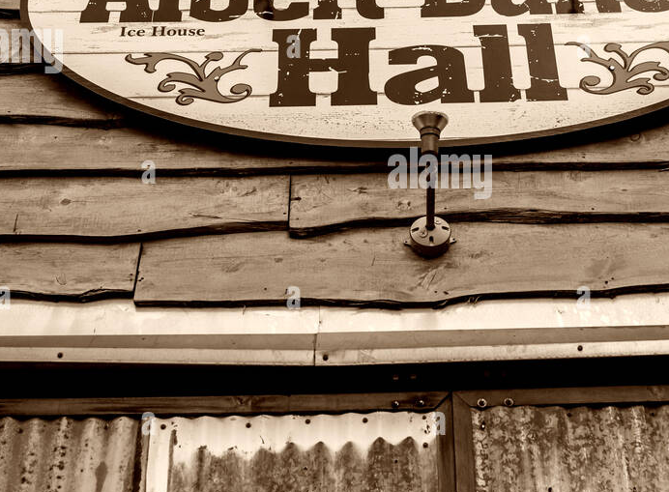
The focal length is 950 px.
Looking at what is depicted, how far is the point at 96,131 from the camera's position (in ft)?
10.3

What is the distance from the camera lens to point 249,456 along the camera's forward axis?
97.9 inches

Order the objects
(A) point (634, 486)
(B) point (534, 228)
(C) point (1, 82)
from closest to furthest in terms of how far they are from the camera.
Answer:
(A) point (634, 486) < (B) point (534, 228) < (C) point (1, 82)

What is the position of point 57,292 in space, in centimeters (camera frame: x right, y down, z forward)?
(-77, 13, 278)

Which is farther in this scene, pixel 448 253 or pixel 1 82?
pixel 1 82

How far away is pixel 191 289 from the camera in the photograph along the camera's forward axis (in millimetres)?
2758

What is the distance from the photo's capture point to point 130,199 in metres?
2.96

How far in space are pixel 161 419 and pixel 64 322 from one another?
422mm

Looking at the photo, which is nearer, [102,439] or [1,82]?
[102,439]

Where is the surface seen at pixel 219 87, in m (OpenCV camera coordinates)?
(-0.37, -0.51, 3.09)

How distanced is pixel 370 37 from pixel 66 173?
1076mm

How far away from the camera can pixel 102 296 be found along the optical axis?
2.76m

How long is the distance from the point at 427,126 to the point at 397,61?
0.65 metres

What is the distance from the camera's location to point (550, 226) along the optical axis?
109 inches

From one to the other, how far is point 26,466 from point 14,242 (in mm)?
711

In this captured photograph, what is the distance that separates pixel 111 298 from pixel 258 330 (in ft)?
1.44

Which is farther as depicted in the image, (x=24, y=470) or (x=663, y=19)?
(x=663, y=19)

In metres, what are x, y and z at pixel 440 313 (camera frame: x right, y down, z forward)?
(0.30, 0.19, 2.63)

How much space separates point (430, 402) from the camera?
2.51 m

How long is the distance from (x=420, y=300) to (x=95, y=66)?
53.9 inches

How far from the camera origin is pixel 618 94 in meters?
2.95

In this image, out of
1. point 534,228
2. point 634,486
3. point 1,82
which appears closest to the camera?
point 634,486

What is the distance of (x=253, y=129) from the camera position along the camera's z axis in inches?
117
